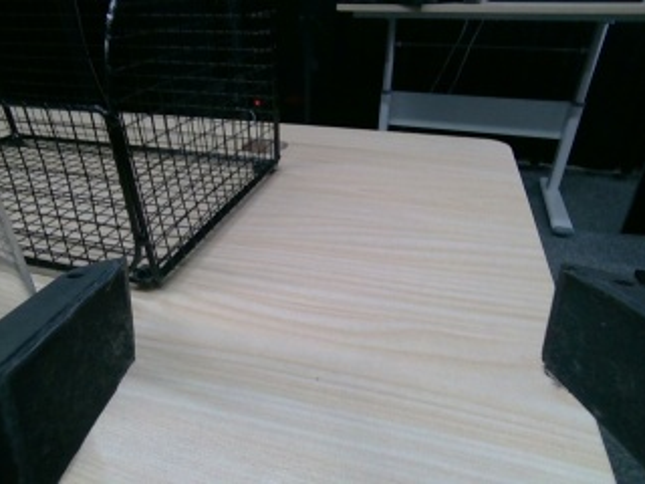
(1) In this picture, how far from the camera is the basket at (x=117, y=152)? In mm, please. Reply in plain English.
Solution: The distance between the camera and the basket at (x=117, y=152) comes out to 202 millimetres.
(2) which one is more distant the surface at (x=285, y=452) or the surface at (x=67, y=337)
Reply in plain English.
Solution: Looking at the surface at (x=285, y=452) and the surface at (x=67, y=337), the one further back is the surface at (x=285, y=452).
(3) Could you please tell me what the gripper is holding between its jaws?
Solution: Nothing; the jaws are empty.
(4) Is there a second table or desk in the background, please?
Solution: Yes, part of another table with metal legs is visible in the background.
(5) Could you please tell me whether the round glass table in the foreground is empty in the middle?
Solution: It's a wood-grain table, not glass.
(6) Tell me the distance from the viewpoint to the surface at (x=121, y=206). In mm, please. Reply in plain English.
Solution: The camera depth at the surface at (x=121, y=206) is 343 millimetres.
